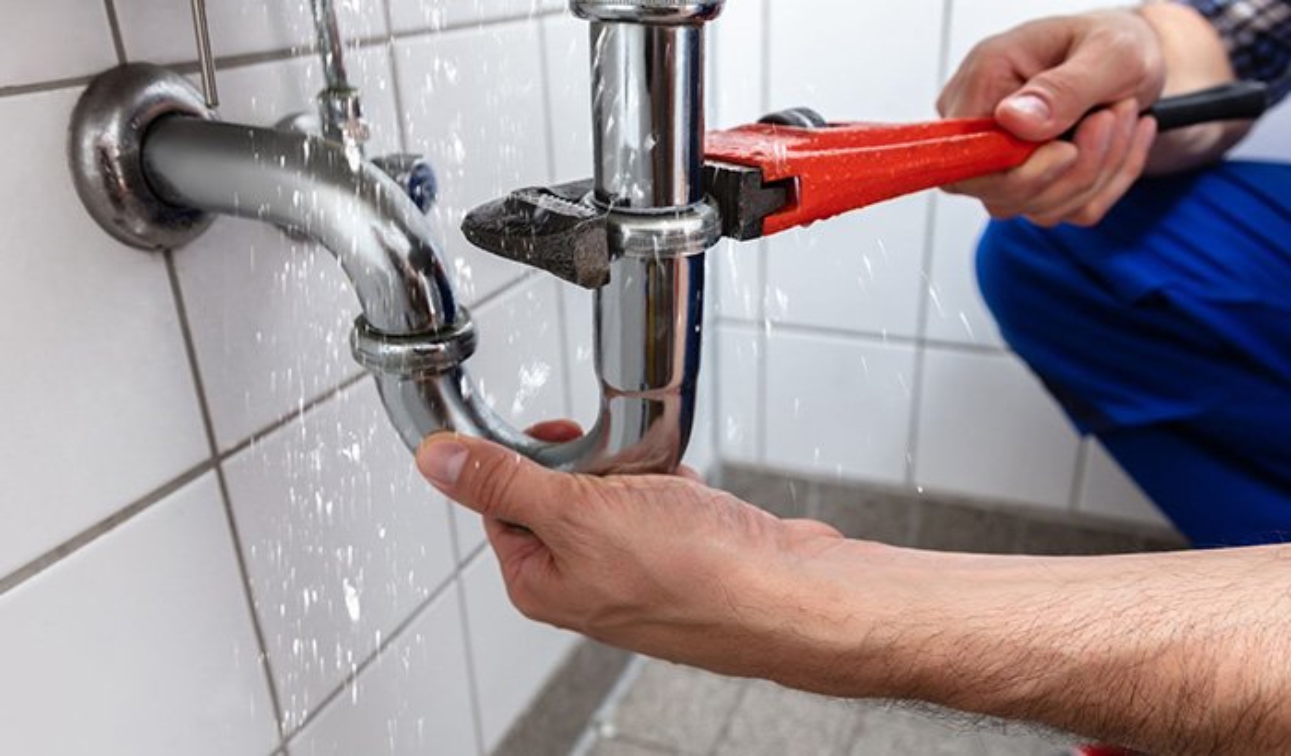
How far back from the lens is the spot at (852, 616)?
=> 0.507 meters
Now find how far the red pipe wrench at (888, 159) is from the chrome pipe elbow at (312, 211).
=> 0.199 meters
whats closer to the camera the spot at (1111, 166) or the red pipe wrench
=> The red pipe wrench
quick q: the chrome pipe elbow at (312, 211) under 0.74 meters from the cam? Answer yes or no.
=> Yes
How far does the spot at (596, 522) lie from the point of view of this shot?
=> 0.495 meters
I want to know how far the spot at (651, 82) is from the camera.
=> 0.442 meters
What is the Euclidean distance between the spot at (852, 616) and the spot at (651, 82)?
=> 0.193 meters
